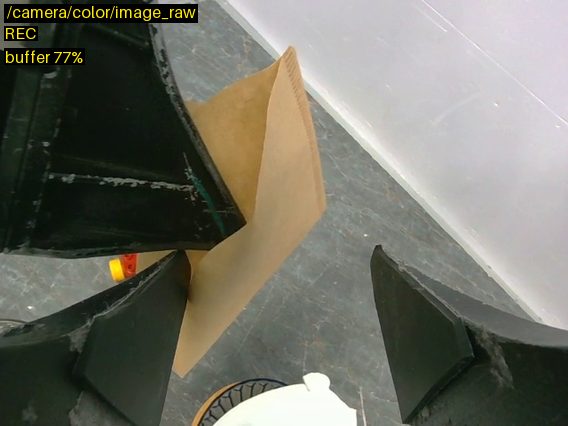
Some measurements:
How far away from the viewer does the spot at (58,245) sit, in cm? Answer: 10.7
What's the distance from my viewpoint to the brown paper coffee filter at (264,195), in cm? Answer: 14.7
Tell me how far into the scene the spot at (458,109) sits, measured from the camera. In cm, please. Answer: 54.5
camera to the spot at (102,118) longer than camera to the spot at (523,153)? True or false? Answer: False.
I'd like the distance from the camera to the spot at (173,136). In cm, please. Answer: 11.8
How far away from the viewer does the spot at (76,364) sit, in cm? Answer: 6.8
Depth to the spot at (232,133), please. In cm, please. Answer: 13.2
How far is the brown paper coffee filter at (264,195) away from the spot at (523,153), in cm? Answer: 49.2
